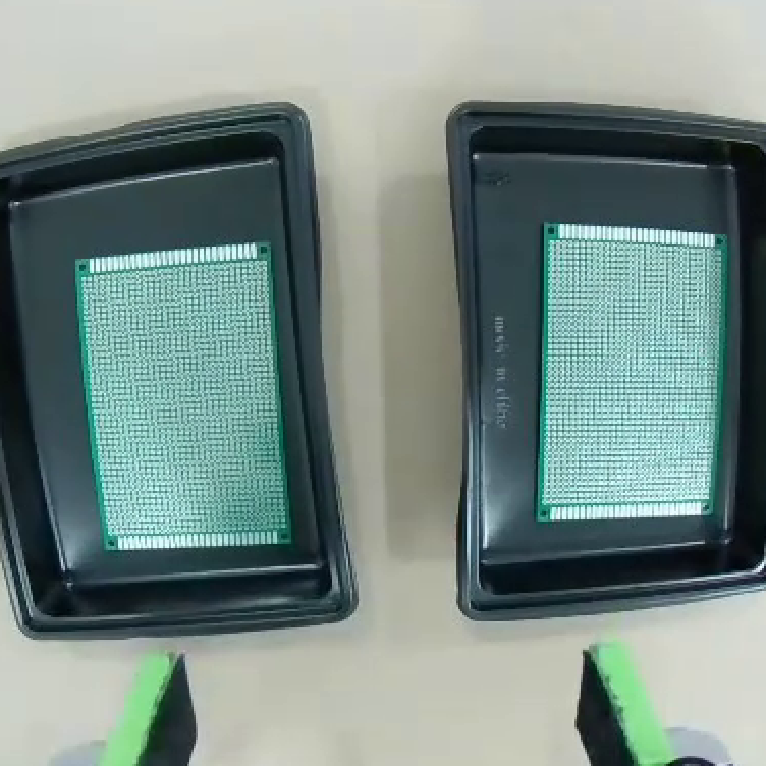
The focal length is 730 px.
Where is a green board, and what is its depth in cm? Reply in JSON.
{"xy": [174, 322], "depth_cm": 27.6}
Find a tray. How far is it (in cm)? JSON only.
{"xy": [614, 180], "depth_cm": 27.0}
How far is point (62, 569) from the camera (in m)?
0.288
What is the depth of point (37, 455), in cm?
27.9
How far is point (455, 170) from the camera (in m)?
0.242
